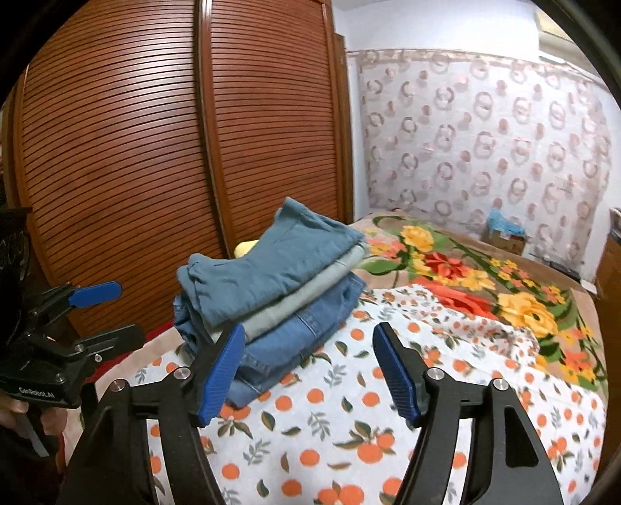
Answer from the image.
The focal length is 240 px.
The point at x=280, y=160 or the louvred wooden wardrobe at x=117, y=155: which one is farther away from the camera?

point at x=280, y=160

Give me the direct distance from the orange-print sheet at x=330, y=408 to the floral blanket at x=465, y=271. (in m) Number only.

0.910

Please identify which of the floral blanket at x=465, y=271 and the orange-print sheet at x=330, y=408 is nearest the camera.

orange-print sheet

